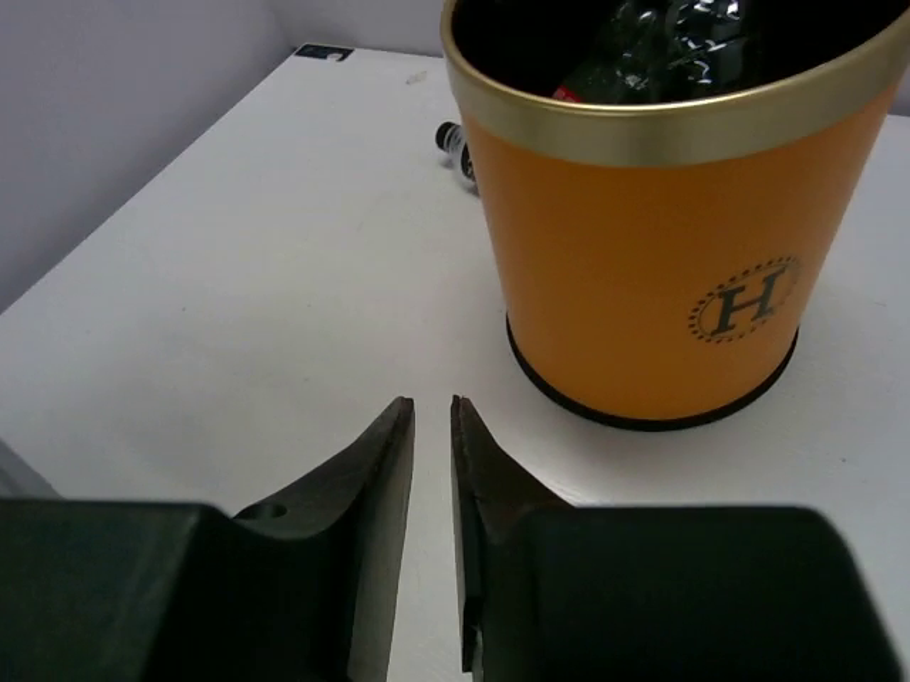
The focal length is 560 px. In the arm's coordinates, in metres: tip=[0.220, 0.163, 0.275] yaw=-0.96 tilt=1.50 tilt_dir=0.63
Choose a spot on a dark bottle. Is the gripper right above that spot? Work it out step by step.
Dark bottle: pixel (674, 50)
Where the gripper would land: (544, 604)
Gap right in the image: about 0.117 m
Gap up in the image: about 0.243 m
Image right, in the arm's axes = (cos(yaw), sin(yaw)) = (cos(-0.96), sin(-0.96)) = (0.574, -0.819)
Image up, in the arm's axes = (-sin(yaw), cos(yaw)) = (0.819, 0.574)
Move = gap right * image right + gap up * image up = 0.117 * (0.574, -0.819) + 0.243 * (0.819, 0.574) = (0.266, 0.044) m
Target = tip + move = (0.220, 0.163) + (0.266, 0.044) = (0.486, 0.207) m
Length of the move = sqrt(0.266^2 + 0.044^2) = 0.270 m
Lined up (within 0.02 m)? 0.270 >= 0.02, so no
